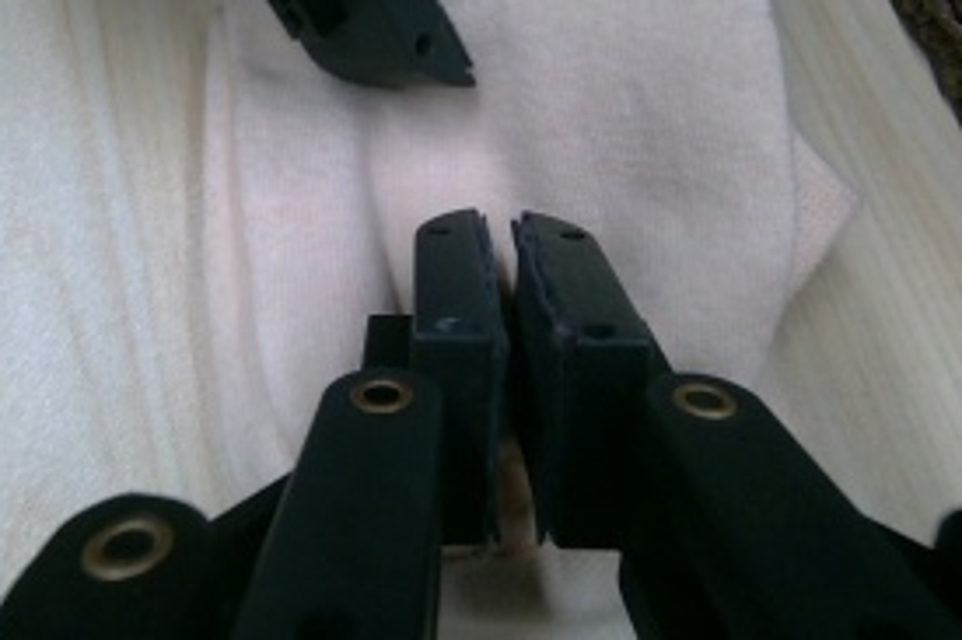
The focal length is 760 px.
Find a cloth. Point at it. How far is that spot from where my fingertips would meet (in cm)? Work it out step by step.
Where the fingertips would meet: pixel (483, 264), depth ≈ 11.2 cm
Cloth: pixel (620, 131), depth ≈ 9.9 cm
Forward = object depth − fingertip depth = 9.9 − 11.2 = -1.3 cm
Right of the fingertips ≈ 1.7 cm
Down from the fingertips ≈ -1.8 cm
Distance = √(forward² + right² + down²) = √((-1.3)² + 1.7² + (-1.8)²) = 2.8 cm
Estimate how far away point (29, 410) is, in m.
0.106
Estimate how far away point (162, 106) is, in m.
0.124
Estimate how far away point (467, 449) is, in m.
0.070
